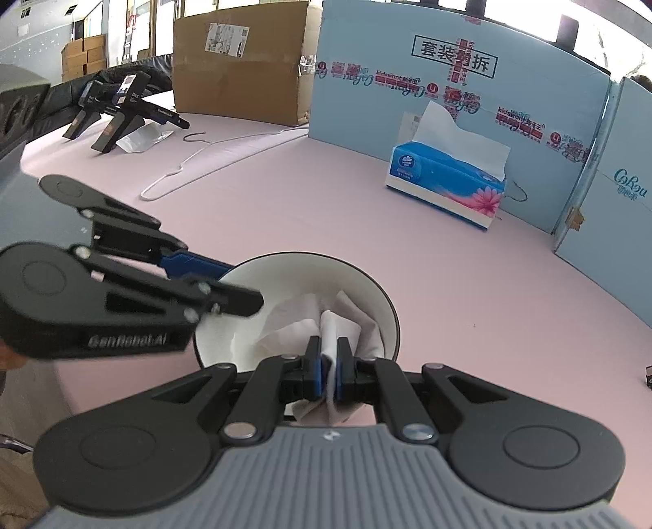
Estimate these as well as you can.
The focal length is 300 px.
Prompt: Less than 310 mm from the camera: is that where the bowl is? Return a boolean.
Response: True

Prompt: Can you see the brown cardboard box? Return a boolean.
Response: True

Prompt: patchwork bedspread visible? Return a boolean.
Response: False

